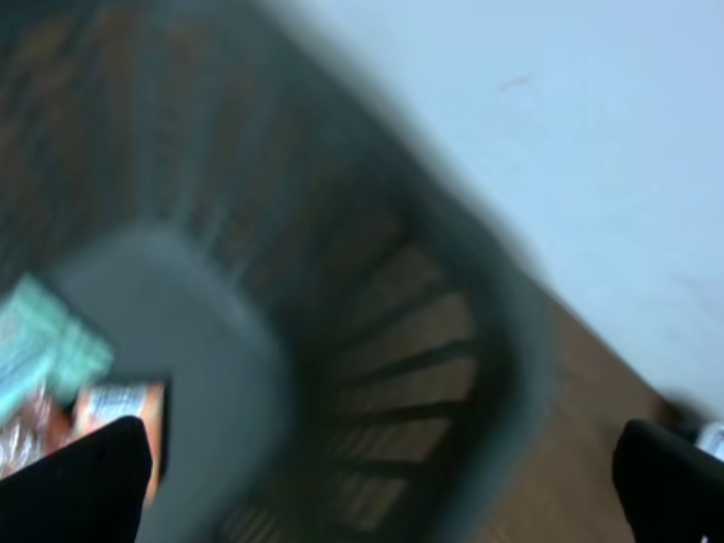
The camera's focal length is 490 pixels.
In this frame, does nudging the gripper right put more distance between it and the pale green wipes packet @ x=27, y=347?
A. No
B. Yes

B

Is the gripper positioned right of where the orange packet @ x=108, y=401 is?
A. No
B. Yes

B

